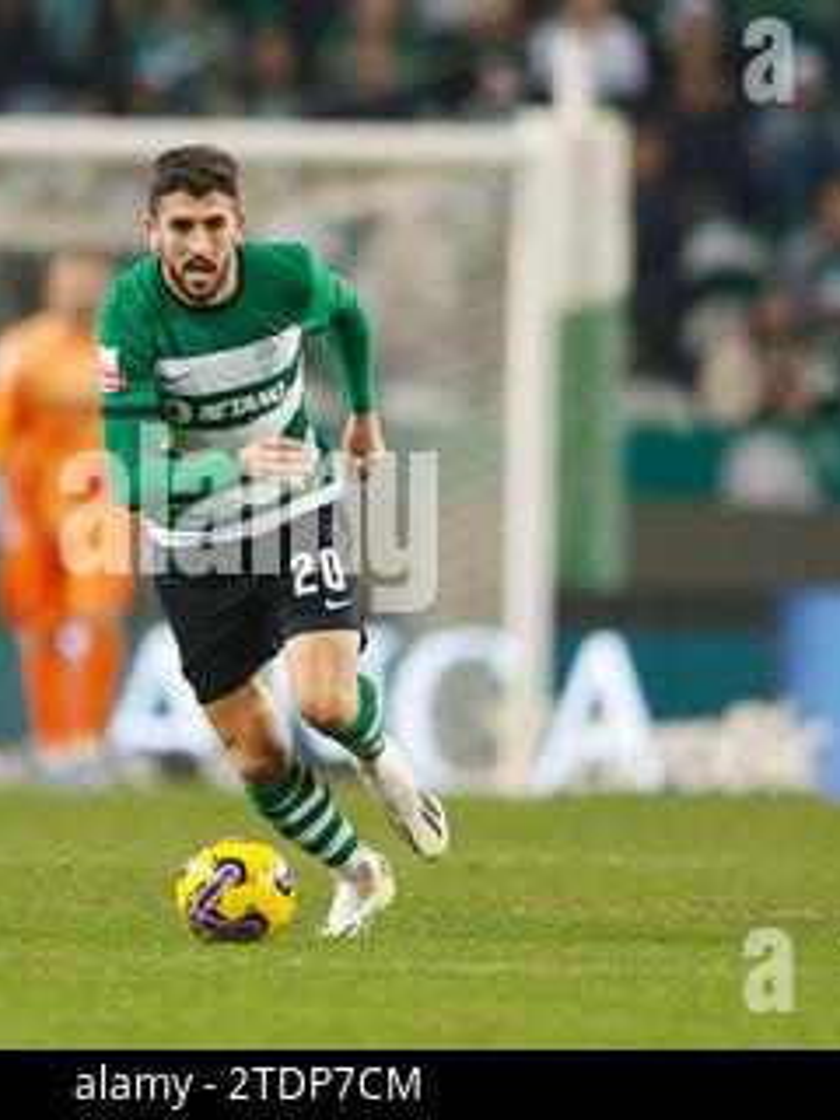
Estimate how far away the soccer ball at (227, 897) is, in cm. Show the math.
Edge pixels: (173, 891), (294, 890)
True size ≈ 31.5 cm
Size in pixels = sqrt((294 - 173)^2 + (891 - 890)^2) = 121 px
Focal length ≈ 4100 px
Distance = focal length * true size / size in pixels = 4100 * 31.5 / 121 = 1067.4 cm
